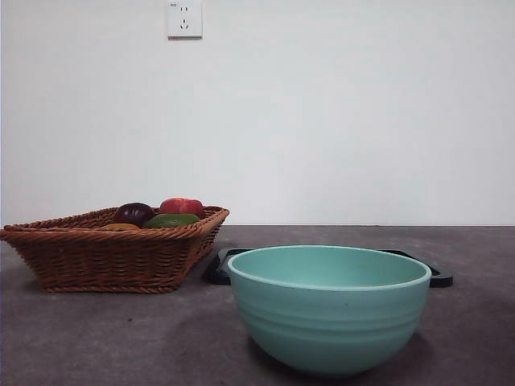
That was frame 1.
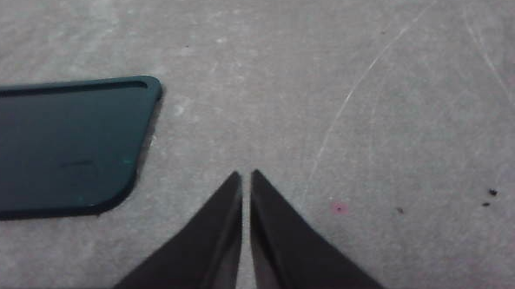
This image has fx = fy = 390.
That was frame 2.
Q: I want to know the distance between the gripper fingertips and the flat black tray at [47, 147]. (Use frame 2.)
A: 25.3 cm away.
